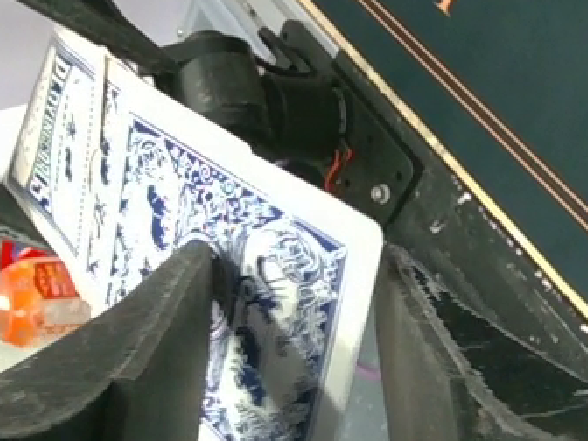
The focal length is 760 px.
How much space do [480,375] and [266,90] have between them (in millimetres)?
458

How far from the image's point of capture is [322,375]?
130 mm

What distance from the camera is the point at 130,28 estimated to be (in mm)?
235

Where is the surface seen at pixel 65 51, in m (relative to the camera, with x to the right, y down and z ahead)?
(-0.067, -0.050, 0.221)

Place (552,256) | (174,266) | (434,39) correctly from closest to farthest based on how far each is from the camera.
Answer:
(174,266)
(552,256)
(434,39)

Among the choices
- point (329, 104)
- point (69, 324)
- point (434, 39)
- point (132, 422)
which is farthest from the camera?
point (69, 324)

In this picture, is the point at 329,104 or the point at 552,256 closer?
the point at 552,256

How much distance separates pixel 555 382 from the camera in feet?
0.269

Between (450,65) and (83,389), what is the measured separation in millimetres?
436

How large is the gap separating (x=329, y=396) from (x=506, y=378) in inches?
2.01

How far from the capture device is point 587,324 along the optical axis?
0.410m

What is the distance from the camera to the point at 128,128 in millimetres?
179

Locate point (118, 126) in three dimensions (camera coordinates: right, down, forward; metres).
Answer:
(-0.043, -0.023, 0.184)

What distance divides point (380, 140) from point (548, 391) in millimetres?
462

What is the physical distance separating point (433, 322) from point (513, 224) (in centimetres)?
36.5

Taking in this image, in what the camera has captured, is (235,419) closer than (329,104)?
Yes

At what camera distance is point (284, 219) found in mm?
134

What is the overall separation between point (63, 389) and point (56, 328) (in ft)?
2.650

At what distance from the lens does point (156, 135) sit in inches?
6.56

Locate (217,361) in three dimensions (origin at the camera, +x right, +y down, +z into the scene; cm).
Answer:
(-1.5, 2.7, 14.9)

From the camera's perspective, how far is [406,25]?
51.4 centimetres

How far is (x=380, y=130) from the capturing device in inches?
20.97

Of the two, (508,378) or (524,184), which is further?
(524,184)
